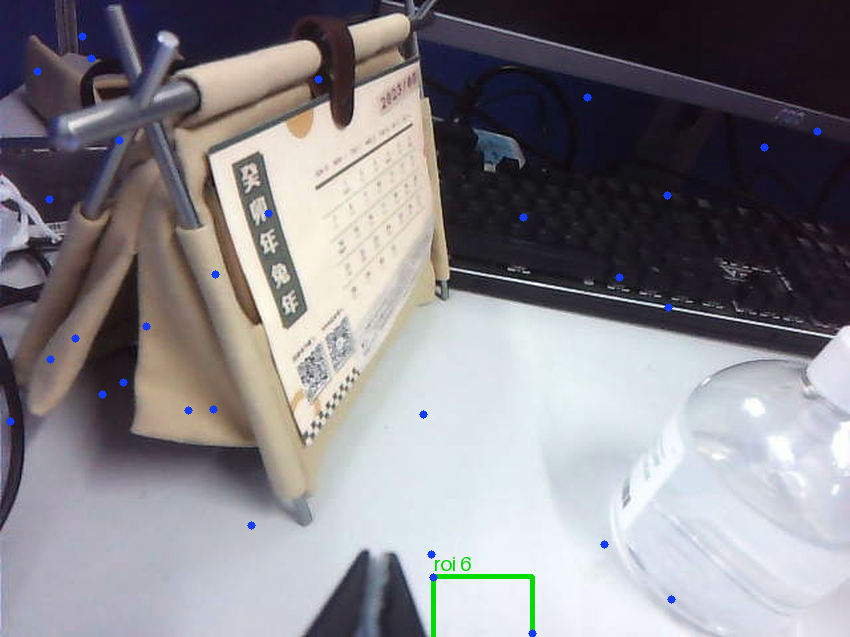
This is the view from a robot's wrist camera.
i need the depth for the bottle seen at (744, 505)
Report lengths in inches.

approximately 8.5 in

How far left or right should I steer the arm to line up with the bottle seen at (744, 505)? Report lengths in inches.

right 4.7 in

